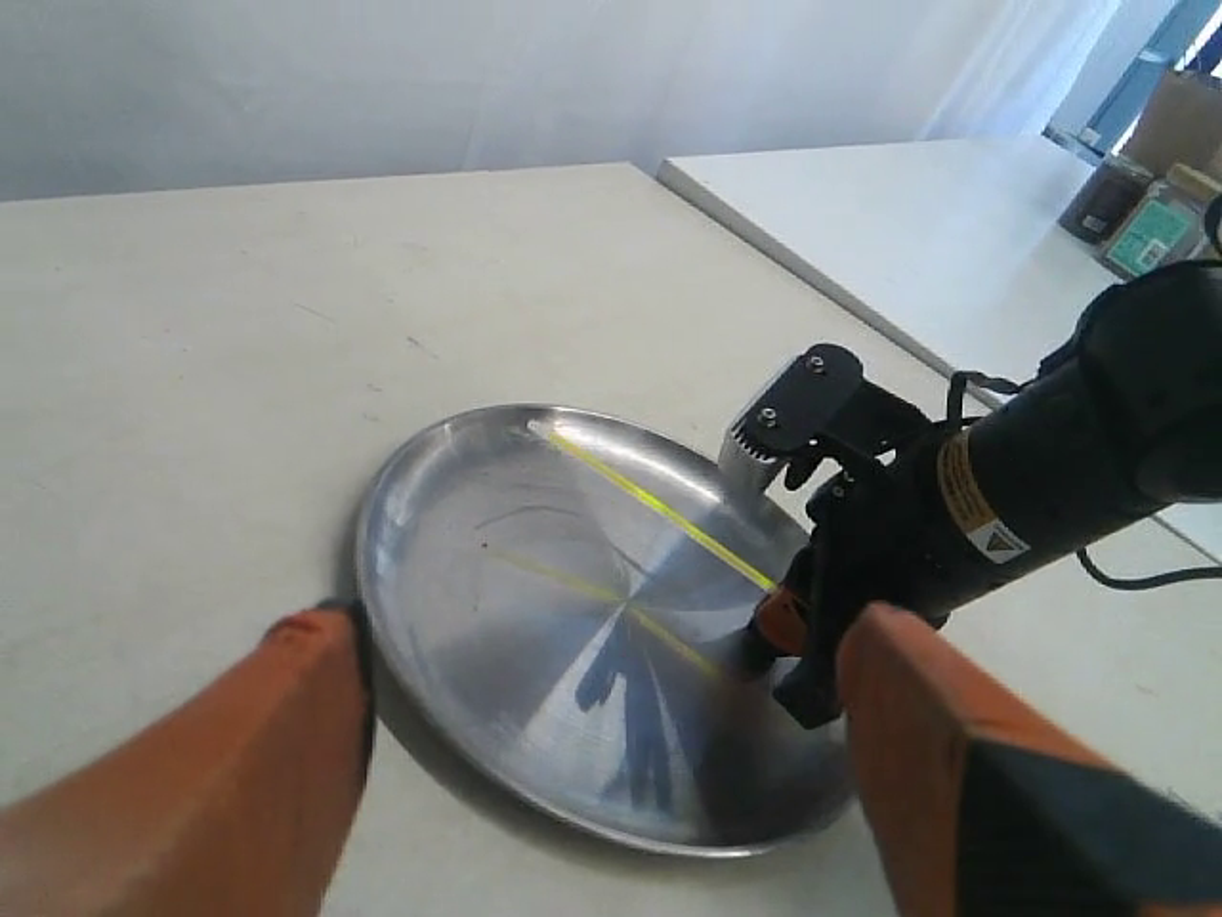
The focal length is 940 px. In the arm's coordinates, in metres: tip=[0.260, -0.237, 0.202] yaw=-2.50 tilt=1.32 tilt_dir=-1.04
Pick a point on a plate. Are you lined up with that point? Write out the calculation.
Plate: at (566, 572)
Going straight down, the gripper lands: below the picture
Gap right in the picture ~ 0.076 m
Gap up in the picture ~ 0.254 m
Picture right, in the arm's axes = (cos(yaw), sin(yaw)) = (cos(-2.50), sin(-2.50)) = (-0.801, -0.598)
Picture up, in the arm's axes = (-sin(yaw), cos(yaw)) = (0.598, -0.801)
Move = gap right * picture right + gap up * picture up = 0.076 * (-0.801, -0.598) + 0.254 * (0.598, -0.801) = (0.091, -0.249) m
New position = tip + move = (0.260, -0.237) + (0.091, -0.249) = (0.351, -0.486) m
Length of the move = sqrt(0.091**2 + (-0.249)**2) = 0.265 m
Lined up (within 0.02 m)? 0.265 >= 0.02, so no
